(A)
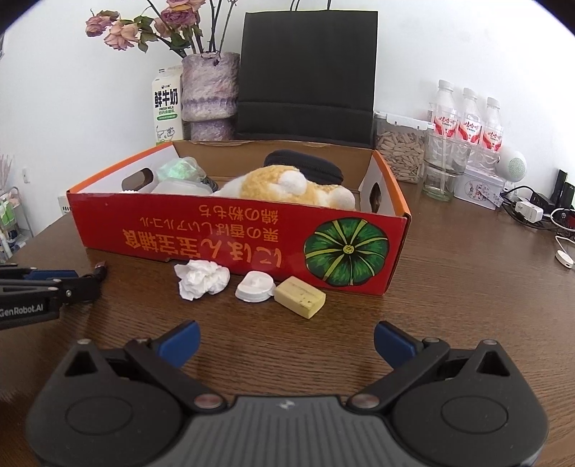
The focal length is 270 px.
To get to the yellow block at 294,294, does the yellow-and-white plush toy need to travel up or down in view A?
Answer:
down
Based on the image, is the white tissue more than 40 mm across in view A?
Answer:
nope
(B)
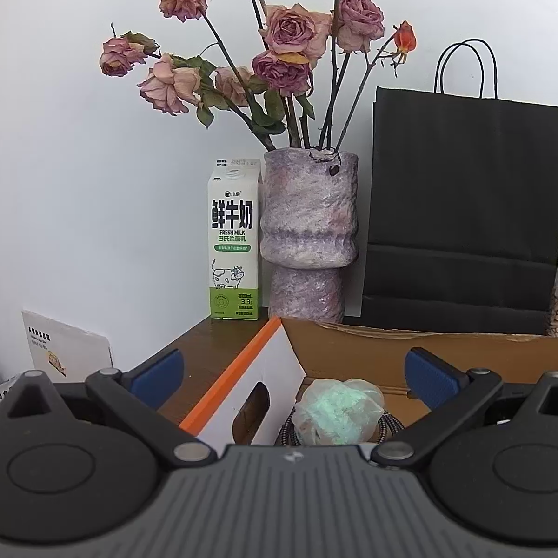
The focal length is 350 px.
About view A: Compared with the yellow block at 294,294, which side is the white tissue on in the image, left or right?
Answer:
left
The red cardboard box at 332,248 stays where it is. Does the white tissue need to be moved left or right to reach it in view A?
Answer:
right
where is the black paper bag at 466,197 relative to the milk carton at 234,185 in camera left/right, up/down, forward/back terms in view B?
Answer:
283 mm right; 28 mm down; 86 mm back
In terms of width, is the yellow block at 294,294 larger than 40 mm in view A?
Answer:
nope
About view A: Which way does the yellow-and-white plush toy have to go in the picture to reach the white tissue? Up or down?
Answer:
down
